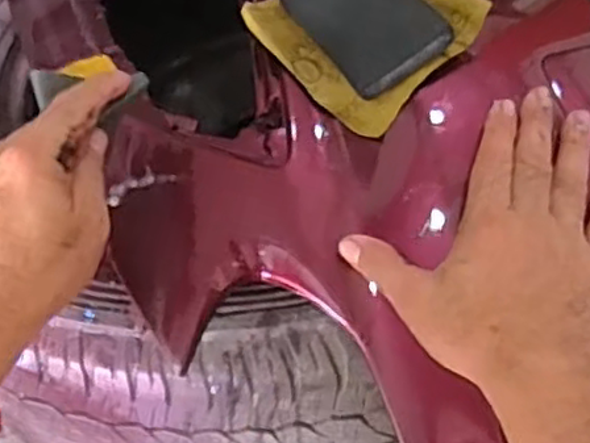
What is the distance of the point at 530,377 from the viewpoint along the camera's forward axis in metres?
0.390

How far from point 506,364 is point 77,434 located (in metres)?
0.339

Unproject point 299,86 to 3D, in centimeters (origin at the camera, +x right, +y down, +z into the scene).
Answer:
(0.3, -9.0, 54.4)

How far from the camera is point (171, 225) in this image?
52.4cm

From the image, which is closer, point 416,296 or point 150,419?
point 416,296

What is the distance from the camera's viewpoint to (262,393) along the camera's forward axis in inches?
21.06

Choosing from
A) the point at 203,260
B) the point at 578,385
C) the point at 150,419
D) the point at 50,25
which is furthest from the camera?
the point at 50,25

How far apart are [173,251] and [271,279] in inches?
2.72

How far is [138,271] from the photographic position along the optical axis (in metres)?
0.512

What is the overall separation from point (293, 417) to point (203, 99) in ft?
1.835

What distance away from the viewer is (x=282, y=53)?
0.554 m

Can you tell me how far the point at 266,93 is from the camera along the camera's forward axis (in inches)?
21.85

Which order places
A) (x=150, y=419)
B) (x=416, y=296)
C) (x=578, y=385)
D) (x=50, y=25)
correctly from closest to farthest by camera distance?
1. (x=578, y=385)
2. (x=416, y=296)
3. (x=150, y=419)
4. (x=50, y=25)

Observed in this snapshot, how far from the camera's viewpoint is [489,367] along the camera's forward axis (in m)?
0.407

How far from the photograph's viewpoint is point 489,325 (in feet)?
1.359

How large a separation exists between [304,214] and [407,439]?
0.472 feet

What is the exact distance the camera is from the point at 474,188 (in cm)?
46.7

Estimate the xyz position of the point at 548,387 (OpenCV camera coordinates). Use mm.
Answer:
(117, 77, 384)

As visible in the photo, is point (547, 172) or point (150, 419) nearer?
point (547, 172)

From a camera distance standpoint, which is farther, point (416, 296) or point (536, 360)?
point (416, 296)

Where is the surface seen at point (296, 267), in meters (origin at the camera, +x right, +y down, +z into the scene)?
(0.001, 0.028, 0.502)

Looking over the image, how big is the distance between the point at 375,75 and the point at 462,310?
161mm

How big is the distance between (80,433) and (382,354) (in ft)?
0.823
